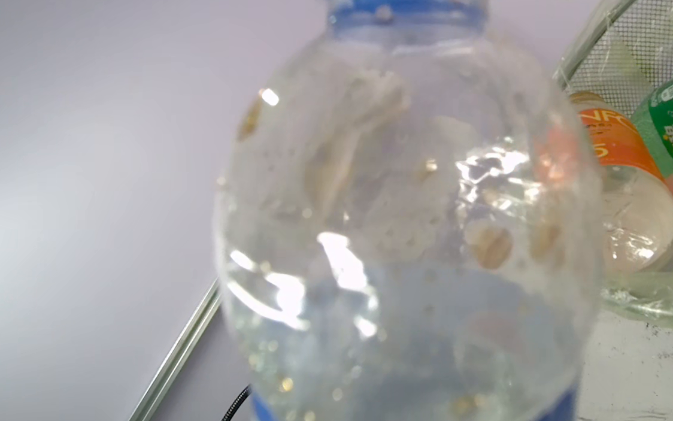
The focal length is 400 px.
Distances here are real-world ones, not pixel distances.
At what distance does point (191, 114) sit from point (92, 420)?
481 millimetres

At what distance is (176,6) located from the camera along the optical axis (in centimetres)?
71.1

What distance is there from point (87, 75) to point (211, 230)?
0.956 feet

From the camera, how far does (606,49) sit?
28.2 centimetres

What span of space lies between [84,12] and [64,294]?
40.9cm

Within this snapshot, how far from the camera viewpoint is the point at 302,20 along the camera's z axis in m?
0.744

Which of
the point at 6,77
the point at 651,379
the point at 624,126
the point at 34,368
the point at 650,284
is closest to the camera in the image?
the point at 650,284

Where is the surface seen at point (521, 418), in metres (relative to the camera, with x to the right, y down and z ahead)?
(0.028, 0.029, 0.059)

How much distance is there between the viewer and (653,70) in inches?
11.07

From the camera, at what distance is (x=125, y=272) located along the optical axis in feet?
2.421

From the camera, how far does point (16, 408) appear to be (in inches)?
28.95

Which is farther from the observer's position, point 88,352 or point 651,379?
point 88,352

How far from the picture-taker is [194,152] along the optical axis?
73.9 cm

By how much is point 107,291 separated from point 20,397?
0.587 ft

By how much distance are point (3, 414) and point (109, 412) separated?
134mm

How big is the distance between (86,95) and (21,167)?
133 mm

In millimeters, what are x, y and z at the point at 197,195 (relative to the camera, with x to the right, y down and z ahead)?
(-226, -28, 747)

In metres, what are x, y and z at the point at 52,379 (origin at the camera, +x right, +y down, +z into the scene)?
(-0.421, 0.237, 0.738)

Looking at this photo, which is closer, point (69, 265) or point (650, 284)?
point (650, 284)

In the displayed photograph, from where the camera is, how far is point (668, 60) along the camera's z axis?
0.894 feet

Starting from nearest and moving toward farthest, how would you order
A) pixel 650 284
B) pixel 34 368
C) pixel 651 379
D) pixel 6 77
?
pixel 650 284
pixel 651 379
pixel 6 77
pixel 34 368

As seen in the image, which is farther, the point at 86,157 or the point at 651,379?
the point at 86,157

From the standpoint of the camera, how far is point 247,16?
0.729 meters
